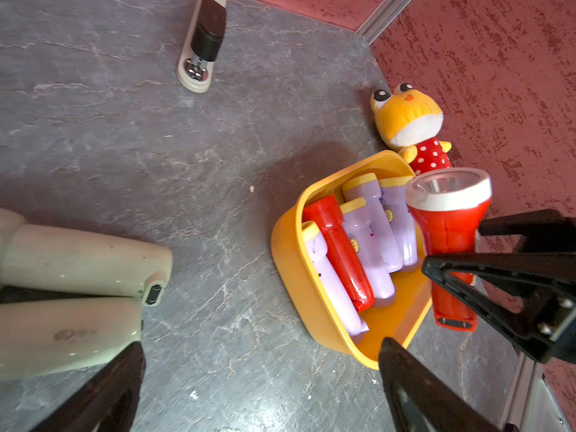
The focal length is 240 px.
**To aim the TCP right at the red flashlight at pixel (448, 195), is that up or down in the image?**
The gripper, to aim squarely at the red flashlight at pixel (448, 195), must move in the image up.

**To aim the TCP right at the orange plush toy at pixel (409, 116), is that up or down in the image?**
The gripper, to aim squarely at the orange plush toy at pixel (409, 116), must move in the image up.

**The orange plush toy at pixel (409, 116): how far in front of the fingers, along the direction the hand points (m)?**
In the gripper's forward direction, the gap from the tips to the orange plush toy at pixel (409, 116) measures 0.354 m.

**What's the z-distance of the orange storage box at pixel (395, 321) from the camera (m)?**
In this image, the depth of the orange storage box at pixel (395, 321) is roughly 0.253 m.

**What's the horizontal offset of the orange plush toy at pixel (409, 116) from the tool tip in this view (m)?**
The arm's lateral step to align the jaws with the orange plush toy at pixel (409, 116) is 0.239 m right.

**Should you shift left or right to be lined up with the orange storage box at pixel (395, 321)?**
The lateral correction needed for the orange storage box at pixel (395, 321) is to the right.

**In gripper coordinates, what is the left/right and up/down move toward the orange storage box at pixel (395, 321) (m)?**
To center the orange storage box at pixel (395, 321) on the tool axis, the gripper moves 0.139 m right and 0.119 m down.

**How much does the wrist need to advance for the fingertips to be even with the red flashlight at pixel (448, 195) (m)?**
Looking down the gripper's axis, the fingertips are behind the red flashlight at pixel (448, 195) by 0.085 m.

